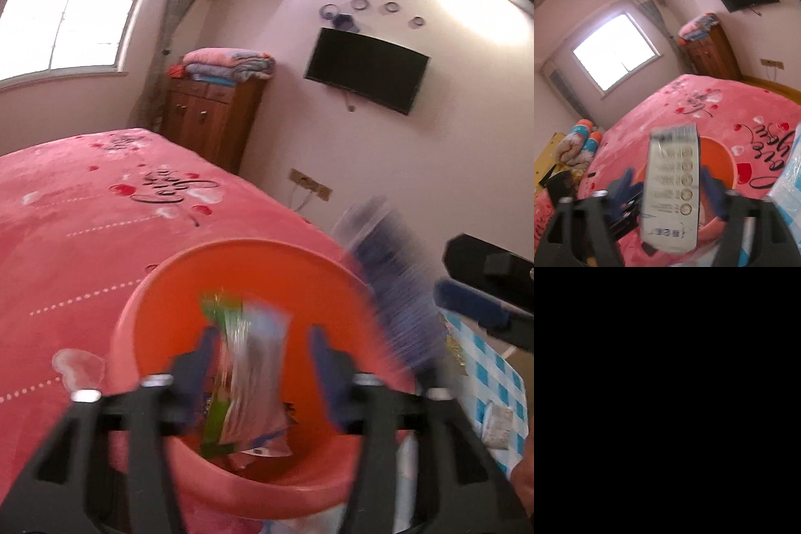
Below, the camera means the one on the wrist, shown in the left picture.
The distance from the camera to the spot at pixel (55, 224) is 45.8 centimetres.
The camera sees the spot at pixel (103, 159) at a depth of 79.9 centimetres.
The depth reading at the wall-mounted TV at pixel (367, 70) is 104.8 centimetres.
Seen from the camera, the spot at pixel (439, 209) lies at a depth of 120.5 centimetres.
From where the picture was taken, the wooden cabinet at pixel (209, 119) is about 164.4 centimetres away.
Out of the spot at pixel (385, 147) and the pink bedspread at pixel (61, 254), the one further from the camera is the spot at pixel (385, 147).
